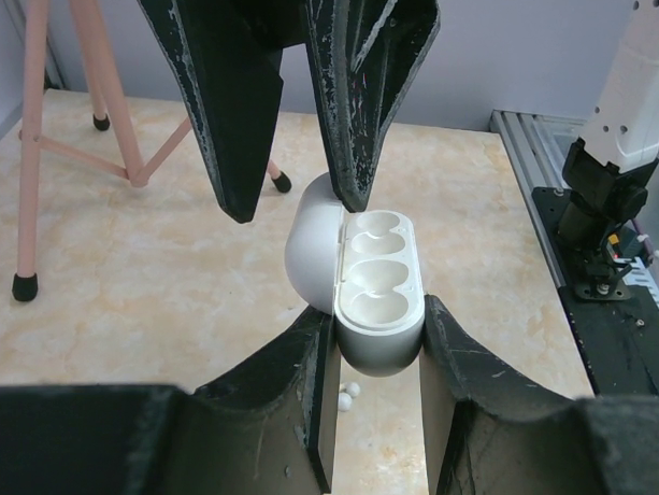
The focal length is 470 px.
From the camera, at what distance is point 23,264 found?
0.459 metres

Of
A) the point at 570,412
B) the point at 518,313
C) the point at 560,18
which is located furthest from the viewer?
the point at 560,18

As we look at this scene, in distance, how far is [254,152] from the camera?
15.2 cm

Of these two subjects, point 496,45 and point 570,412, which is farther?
point 496,45

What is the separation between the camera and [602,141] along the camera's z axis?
446 millimetres

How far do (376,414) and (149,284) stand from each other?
0.874 feet

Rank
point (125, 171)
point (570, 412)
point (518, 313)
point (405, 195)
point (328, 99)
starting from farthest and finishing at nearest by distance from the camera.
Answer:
1. point (405, 195)
2. point (125, 171)
3. point (518, 313)
4. point (328, 99)
5. point (570, 412)

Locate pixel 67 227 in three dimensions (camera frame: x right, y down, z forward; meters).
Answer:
(-0.291, -0.022, 0.548)

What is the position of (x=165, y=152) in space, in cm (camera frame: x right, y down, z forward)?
(-18.1, -10.6, 53.6)

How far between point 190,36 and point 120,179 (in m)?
0.532

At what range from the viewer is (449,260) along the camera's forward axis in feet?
1.780

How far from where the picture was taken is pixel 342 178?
123 mm

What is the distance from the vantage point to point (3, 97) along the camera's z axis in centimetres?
70.6

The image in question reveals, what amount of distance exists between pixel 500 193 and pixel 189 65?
1.897ft

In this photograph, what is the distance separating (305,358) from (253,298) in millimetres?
402

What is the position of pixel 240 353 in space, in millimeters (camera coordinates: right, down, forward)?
(-83, 99, 447)

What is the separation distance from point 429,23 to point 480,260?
1.417 ft

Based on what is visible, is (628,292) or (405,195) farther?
(405,195)

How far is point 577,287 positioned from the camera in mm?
511

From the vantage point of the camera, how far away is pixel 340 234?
0.130 m

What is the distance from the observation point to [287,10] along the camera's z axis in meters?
0.166

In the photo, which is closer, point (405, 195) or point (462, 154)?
point (405, 195)

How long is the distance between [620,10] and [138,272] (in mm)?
763
